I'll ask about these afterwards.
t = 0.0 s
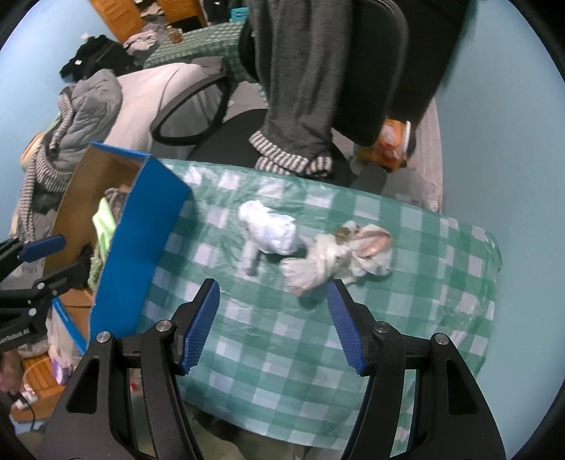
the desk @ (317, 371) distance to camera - 9.4 inches
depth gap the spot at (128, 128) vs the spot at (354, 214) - 20.0 inches
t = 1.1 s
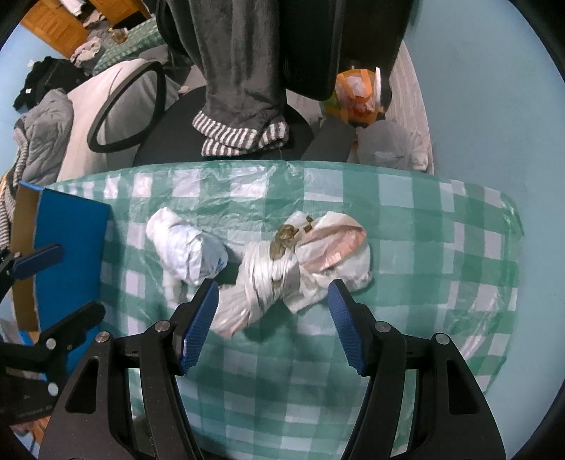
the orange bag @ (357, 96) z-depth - 21.9 inches
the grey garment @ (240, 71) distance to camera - 13.9 inches
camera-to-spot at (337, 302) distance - 4.0 inches
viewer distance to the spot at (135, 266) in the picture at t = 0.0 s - 10.4 inches
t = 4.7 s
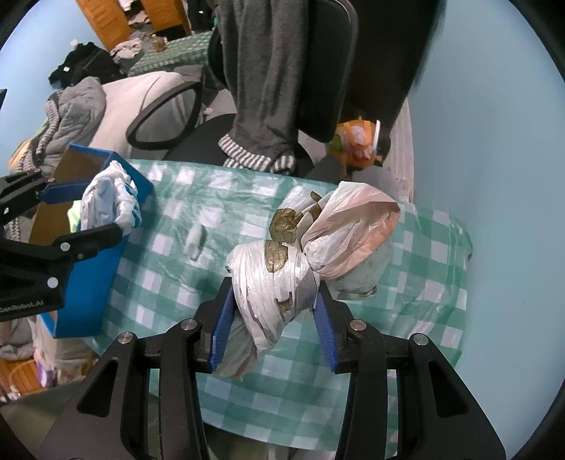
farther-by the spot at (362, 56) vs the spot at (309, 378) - 14.1 inches
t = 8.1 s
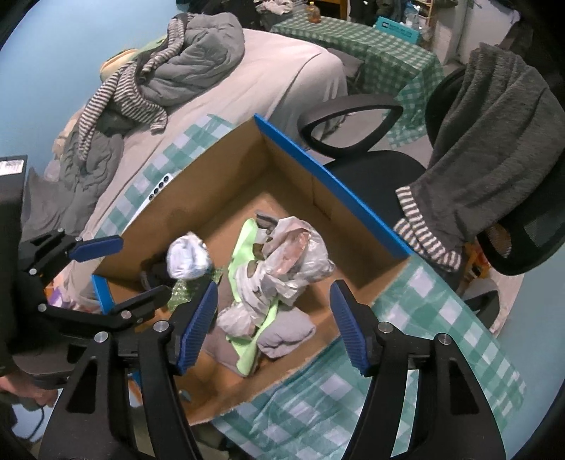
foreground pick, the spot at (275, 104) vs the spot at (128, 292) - the spot at (128, 292)
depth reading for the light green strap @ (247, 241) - 9.3 inches
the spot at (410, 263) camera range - 9.8 inches
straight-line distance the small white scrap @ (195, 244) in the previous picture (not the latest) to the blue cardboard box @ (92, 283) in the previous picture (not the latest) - 7.7 inches
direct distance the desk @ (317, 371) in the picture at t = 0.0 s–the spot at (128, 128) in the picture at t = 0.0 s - 45.0 inches
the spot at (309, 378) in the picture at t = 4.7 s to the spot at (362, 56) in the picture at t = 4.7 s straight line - 38.2 inches
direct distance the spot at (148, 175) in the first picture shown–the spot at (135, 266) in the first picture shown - 5.1 inches
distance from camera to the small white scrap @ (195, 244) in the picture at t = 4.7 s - 11.3 inches
